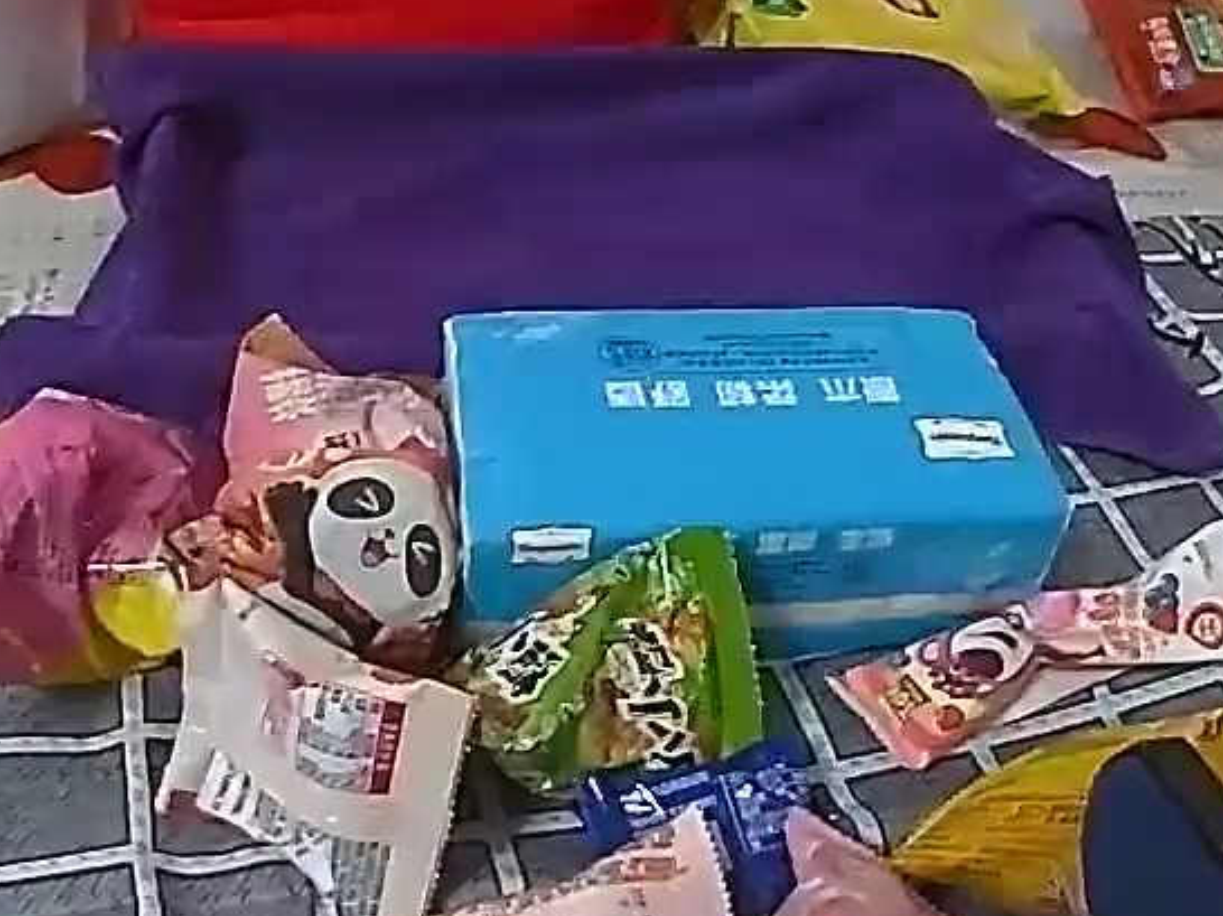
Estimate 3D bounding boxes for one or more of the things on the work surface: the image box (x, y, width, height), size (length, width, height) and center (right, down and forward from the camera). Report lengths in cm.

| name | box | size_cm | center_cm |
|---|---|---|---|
| green snack packet | [459, 529, 300, 259] | [6.8, 4.1, 4.7] | [-0.2, 5.6, 31.8] |

